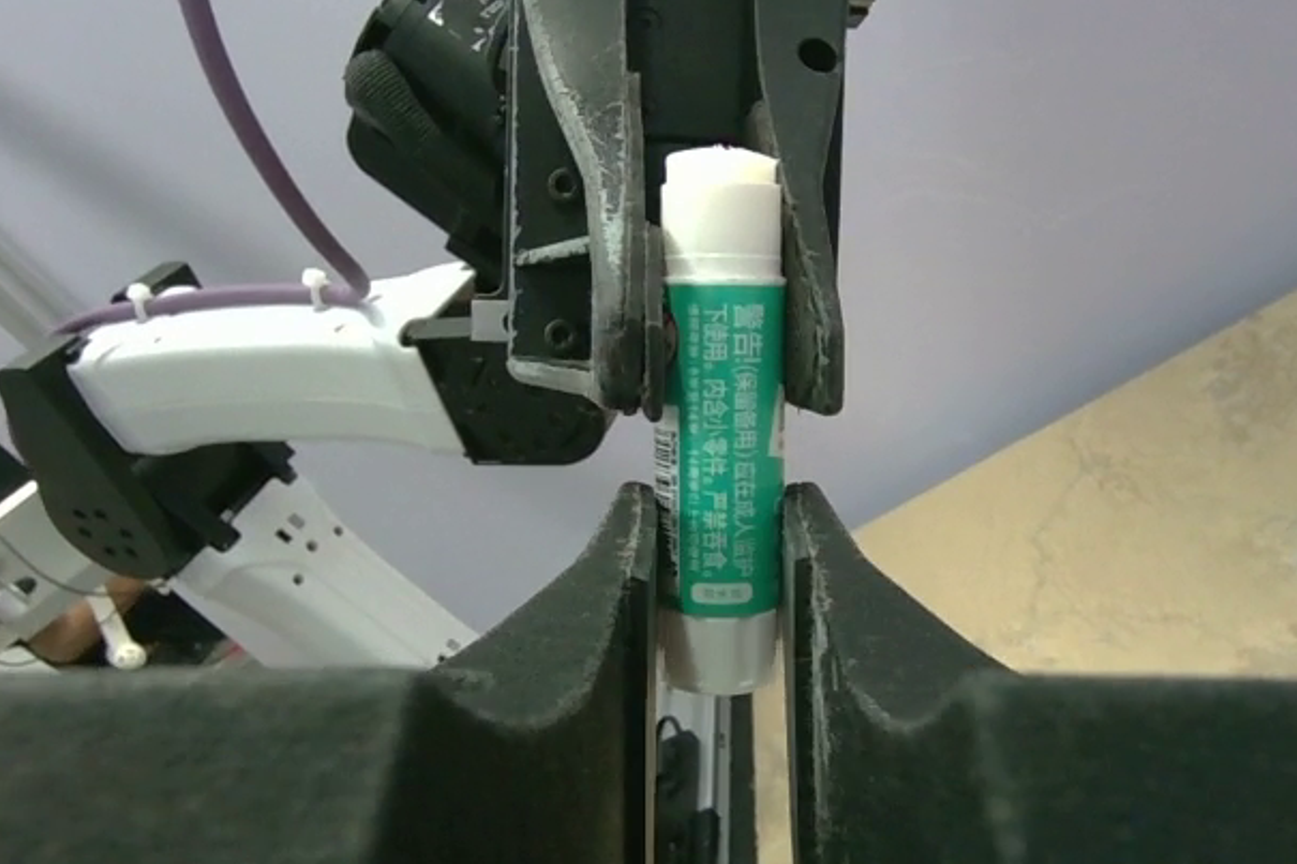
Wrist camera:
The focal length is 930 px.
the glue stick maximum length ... 7.7 centimetres.
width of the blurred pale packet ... Not found.
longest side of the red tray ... Not in the image.
